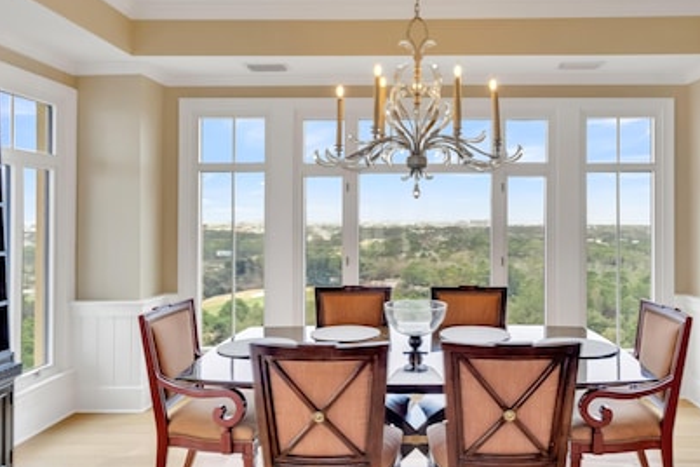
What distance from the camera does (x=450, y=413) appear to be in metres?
2.20

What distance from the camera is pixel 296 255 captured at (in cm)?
465

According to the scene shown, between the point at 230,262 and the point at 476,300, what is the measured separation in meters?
2.06

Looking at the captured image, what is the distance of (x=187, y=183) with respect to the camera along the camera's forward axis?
15.2 ft

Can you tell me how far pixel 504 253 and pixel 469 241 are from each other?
28cm

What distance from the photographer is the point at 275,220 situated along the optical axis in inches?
183

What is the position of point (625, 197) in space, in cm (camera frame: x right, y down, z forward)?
(214, -28, 450)

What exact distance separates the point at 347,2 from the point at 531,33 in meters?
1.22

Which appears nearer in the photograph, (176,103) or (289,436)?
(289,436)

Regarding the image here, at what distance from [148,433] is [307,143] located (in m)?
2.31

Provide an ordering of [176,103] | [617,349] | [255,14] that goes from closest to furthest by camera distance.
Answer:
[617,349] → [255,14] → [176,103]

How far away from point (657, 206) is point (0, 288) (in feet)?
14.4

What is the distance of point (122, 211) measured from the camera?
4.28 metres

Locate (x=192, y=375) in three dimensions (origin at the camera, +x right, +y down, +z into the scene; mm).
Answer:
(-674, 604, 2622)

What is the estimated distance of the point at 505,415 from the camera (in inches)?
84.9

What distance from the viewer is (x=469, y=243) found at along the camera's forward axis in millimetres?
4615

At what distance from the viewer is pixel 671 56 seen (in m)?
3.76

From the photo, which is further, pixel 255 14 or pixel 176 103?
pixel 176 103

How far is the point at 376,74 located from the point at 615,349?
171 cm

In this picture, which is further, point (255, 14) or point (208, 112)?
point (208, 112)

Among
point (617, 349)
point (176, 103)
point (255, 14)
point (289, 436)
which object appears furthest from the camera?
point (176, 103)

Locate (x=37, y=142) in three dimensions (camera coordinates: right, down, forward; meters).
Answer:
(-2.07, -0.62, 3.99)

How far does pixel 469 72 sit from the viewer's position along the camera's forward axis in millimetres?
4242
